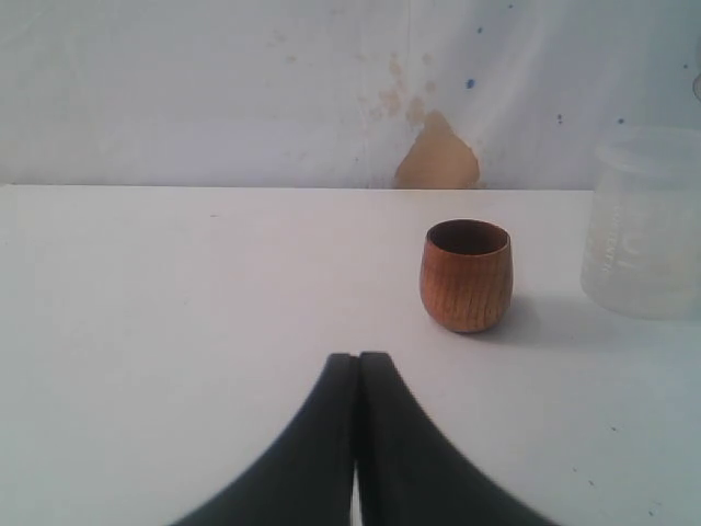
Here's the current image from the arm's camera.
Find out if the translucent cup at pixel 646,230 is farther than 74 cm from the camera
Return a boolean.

false

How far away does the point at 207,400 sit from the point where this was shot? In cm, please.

approximately 39.0 cm

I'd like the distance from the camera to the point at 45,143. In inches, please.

approximately 30.0 in

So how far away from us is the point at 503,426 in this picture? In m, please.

approximately 0.360 m

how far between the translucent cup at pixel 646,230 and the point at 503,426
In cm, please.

approximately 20.3 cm

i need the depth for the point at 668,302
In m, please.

approximately 0.457 m

